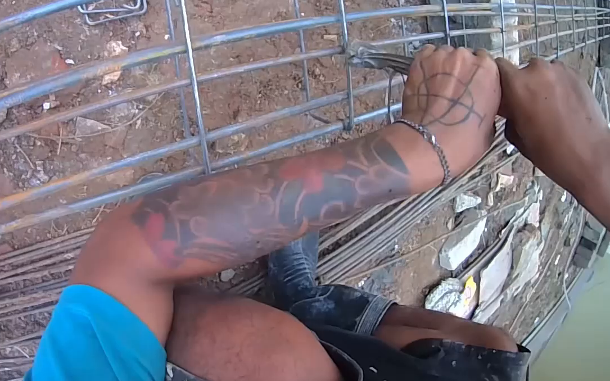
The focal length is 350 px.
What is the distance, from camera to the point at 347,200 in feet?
0.686

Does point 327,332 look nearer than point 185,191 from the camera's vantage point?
No

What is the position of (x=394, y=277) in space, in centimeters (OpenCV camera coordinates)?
(25.0, 23.5, 90.1)

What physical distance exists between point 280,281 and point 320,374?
38.9 centimetres

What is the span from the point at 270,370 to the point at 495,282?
50.31 inches

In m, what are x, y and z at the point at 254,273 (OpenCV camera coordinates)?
(-0.088, 0.153, 0.618)

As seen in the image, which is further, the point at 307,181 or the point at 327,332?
the point at 327,332

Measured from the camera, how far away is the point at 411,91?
0.242 meters

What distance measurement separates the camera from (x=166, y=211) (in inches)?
7.45

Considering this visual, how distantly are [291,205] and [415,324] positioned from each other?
31.2 centimetres

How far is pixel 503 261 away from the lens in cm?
114.9

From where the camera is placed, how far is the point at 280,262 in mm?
551

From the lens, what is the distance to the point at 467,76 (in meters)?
0.215

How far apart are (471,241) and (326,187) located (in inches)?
36.64

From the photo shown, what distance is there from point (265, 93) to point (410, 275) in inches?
26.58

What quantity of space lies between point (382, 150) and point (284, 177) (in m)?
0.065

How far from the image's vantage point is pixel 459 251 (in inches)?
37.36

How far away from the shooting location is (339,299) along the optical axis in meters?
0.492

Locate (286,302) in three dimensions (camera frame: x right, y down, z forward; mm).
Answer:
(-22, 176, 529)

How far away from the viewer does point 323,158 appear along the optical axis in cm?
21.4
